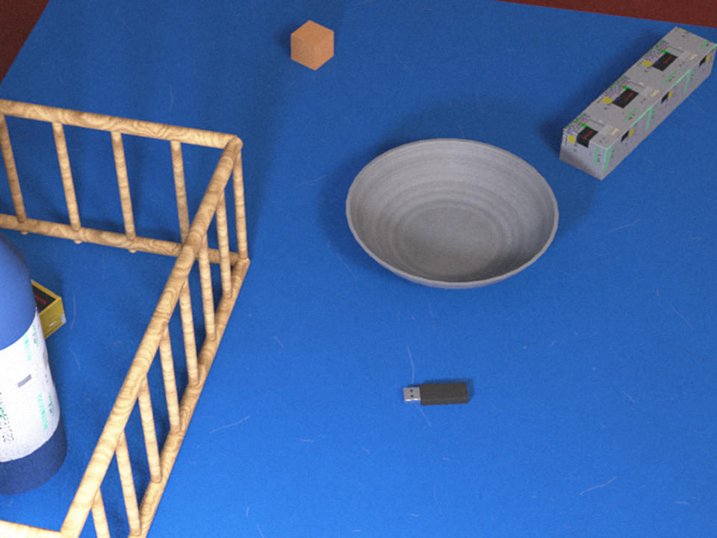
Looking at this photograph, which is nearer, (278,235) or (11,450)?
(11,450)

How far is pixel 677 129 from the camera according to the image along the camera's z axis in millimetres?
1308

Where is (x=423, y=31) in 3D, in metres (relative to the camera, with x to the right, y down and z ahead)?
(0.063, -0.233, 1.407)

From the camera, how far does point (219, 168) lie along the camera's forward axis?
105.6 cm

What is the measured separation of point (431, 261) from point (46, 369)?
1.143ft

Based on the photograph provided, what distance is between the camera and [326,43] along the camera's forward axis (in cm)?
135.8

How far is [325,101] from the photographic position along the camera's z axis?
1330 millimetres

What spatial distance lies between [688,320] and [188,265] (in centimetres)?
41.2

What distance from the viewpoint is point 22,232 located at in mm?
1204

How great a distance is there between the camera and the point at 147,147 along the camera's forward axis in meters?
1.284

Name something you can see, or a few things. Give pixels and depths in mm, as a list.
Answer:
- bowl (452,213): 1223 mm
- USB stick (437,394): 1082 mm

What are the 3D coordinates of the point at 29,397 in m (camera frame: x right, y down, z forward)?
(-0.221, 0.086, 0.965)

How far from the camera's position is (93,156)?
1.275 meters

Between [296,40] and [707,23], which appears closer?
[296,40]

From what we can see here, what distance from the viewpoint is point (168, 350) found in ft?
3.217

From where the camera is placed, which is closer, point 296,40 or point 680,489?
point 680,489

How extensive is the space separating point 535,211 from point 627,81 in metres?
0.184

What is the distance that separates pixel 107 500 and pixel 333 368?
20.1cm
